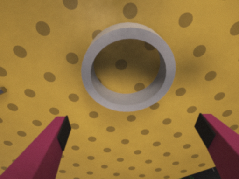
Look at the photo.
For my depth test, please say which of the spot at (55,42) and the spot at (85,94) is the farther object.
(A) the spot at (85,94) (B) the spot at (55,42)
A
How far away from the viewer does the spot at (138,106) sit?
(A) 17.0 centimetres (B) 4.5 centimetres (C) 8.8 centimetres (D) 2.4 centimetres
A
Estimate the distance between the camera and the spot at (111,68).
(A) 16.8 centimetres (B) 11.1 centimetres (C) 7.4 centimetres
A
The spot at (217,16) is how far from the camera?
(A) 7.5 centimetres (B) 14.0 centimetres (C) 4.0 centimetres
B
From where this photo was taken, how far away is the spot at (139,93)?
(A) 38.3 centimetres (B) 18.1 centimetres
B
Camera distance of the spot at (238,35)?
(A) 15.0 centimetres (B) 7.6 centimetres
A
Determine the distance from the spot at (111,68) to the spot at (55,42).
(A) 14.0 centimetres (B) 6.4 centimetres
B
